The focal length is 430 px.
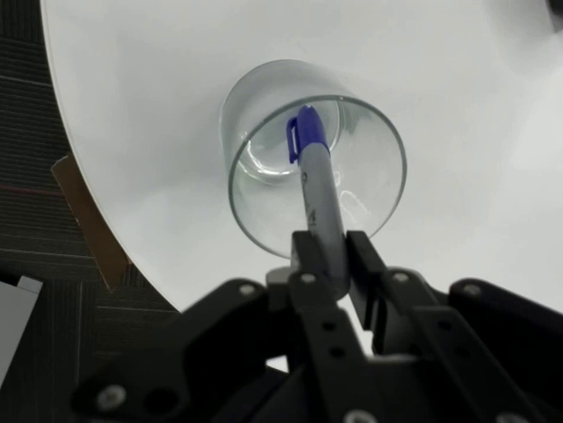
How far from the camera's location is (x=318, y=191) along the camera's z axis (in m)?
0.185

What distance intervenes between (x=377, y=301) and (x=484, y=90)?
21.5cm

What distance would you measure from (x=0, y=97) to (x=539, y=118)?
36.74 inches

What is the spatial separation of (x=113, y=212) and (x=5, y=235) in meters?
0.904

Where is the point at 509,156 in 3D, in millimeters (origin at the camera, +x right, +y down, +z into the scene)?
(160, -39, 317)

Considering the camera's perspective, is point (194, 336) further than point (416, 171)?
No

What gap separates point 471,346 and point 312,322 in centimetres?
3.3

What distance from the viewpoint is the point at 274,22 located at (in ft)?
0.782

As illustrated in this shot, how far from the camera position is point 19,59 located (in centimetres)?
81.2

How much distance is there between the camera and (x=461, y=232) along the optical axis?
34.6cm

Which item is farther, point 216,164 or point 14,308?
point 14,308

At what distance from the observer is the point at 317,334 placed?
0.095 meters

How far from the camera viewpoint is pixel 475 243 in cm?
35.5

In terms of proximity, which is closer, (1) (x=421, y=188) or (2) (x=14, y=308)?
(1) (x=421, y=188)

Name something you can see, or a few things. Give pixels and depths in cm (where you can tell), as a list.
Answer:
- glass cup (370, 176)
- marker (320, 181): 18.9 cm

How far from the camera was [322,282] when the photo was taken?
0.126 meters

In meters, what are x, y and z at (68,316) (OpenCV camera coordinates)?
(-0.605, 0.300, 1.183)

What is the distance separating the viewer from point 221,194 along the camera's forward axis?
0.289 meters
